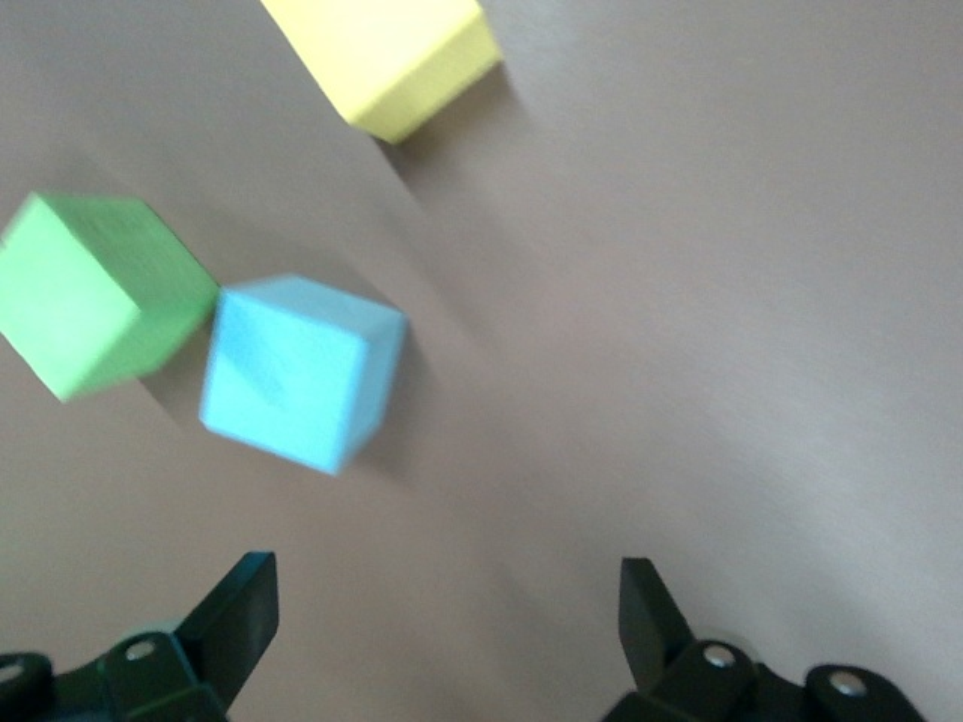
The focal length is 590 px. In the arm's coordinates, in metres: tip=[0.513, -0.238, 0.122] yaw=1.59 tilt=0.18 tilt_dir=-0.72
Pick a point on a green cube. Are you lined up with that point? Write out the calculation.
Green cube: at (98, 294)
Where the gripper would land: (497, 435)
Error right in the image ≈ -0.154 m
Error up in the image ≈ 0.077 m
Image right, in the arm's axes = (cos(yaw), sin(yaw)) = (cos(1.59), sin(1.59)) = (-0.019, 1.000)
Image up, in the arm's axes = (-sin(yaw), cos(yaw)) = (-1.000, -0.019)
Move = error right × image right + error up × image up = -0.154 × (-0.019, 1.000) + 0.077 × (-1.000, -0.019) = (-0.074, -0.155) m
Target = tip + move = (0.513, -0.238) + (-0.074, -0.155) = (0.439, -0.393) m
Length of the move = √((-0.074)² + (-0.155)²) = 0.172 m
Lined up (within 0.02 m)? 0.172 ≥ 0.02, so no
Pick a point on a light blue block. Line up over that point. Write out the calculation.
Light blue block: at (300, 370)
Where the gripper would land: (497, 435)
Error right in the image ≈ -0.070 m
Error up in the image ≈ 0.046 m
Image right, in the arm's axes = (cos(yaw), sin(yaw)) = (cos(1.59), sin(1.59)) = (-0.019, 1.000)
Image up, in the arm's axes = (-sin(yaw), cos(yaw)) = (-1.000, -0.019)
Move = error right × image right + error up × image up = -0.070 × (-0.019, 1.000) + 0.046 × (-1.000, -0.019) = (-0.045, -0.071) m
Target = tip + move = (0.513, -0.238) + (-0.045, -0.071) = (0.468, -0.309) m
Length of the move = √((-0.045)² + (-0.071)²) = 0.084 m
Already lined up (within 0.02 m)? 0.084 ≥ 0.02, so no
